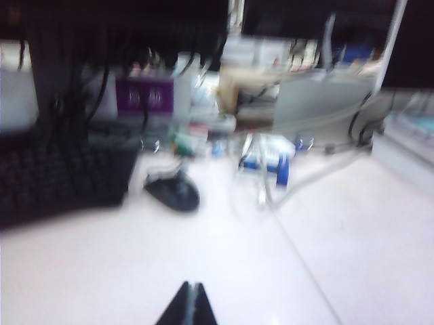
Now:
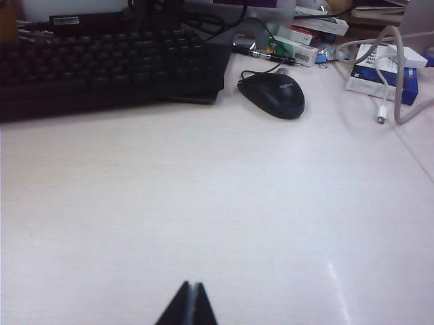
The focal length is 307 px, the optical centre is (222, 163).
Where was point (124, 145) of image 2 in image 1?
[29, 266]
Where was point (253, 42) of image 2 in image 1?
[158, 140]
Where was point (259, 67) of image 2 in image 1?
[163, 165]
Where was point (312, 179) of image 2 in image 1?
[205, 272]
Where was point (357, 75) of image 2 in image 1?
[243, 165]
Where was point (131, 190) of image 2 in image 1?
[36, 314]
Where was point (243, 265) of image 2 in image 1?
out of view
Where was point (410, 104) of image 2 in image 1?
[285, 186]
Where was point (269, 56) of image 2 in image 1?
[173, 151]
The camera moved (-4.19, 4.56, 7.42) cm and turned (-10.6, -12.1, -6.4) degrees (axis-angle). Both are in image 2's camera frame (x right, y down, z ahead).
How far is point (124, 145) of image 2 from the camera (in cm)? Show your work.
Match in image 1: (29, 266)
Lens distortion: small
Without the rotation = (29, 266) rotated by (10.6, 12.1, 6.4) degrees = (109, 183)
Shift in y = 183 − 145 = 38 px
Pixels from centre = 183 − 163 = 20 px
Depth = (focal length × move down − pixels from centre × move ahead) / shift = (307 × 4.56 − 20 × 7.42) / 38 = (1399.92 − 148.4) / 38 = 1251.52 / 38 = 32.9 cm
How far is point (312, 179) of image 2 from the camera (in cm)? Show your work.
Match in image 1: (205, 272)
Lens distortion: small
Without the rotation = (205, 272) rotated by (10.6, 12.1, 6.4) degrees = (261, 213)
Shift in x = 261 − 312 = -51 px
Pixels from centre = 261 − 222 = 39 px
Depth = (focal length × move right − pixels from centre × move ahead) / shift = (307 × (-4.19) − 39 × 7.42) / (-51) = (-1286.33 − 289.38) / (-51) = -1575.71 / (-51) = 30.9 cm
